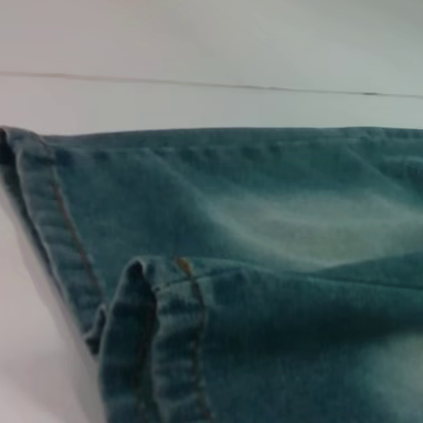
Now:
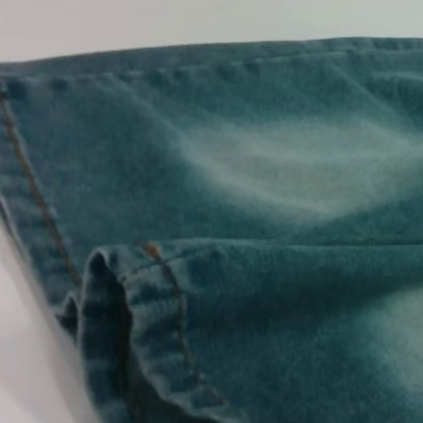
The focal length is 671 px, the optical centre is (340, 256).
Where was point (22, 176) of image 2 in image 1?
[64, 228]
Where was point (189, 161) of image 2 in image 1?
[213, 221]
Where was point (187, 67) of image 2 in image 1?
[215, 147]
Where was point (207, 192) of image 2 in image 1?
[228, 247]
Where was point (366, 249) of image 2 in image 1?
[370, 291]
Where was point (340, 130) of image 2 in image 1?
[352, 203]
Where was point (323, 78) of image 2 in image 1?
[338, 160]
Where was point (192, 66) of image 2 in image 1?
[220, 146]
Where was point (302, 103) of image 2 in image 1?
[318, 179]
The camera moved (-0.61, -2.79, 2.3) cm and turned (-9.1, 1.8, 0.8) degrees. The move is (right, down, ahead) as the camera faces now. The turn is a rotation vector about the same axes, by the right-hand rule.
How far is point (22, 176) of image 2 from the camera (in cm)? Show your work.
Same point in image 1: (64, 228)
Lens distortion: too large to triangulate
Estimated depth ~ 28.0 cm
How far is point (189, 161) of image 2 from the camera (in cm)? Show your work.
Same point in image 1: (213, 221)
Lens distortion: small
Without the rotation = (213, 221) rotated by (9.1, -1.8, -0.8) degrees = (187, 114)
Disparity in y = 114 - 161 = -47 px
Pixels from centre = 114 - 256 = -142 px
Depth = (focal length * move down - pixels from centre * move ahead) / disparity = (671 * (-2.79) - (-142) * 2.3) / (-47) = (-1872.09 - (-326.6)) / (-47) = -1545.49 / (-47) = 32.9 cm
